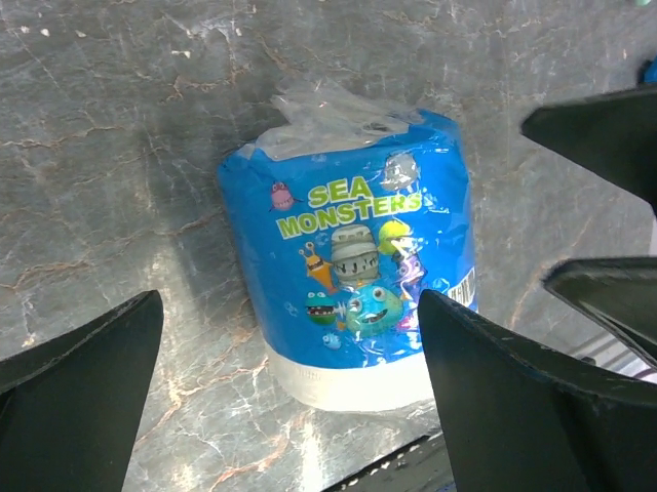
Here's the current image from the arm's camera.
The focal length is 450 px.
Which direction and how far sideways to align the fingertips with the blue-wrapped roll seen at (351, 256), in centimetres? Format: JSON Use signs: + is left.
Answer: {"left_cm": -2.3}
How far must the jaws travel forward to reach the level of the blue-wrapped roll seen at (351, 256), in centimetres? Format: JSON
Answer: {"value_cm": 2.1}
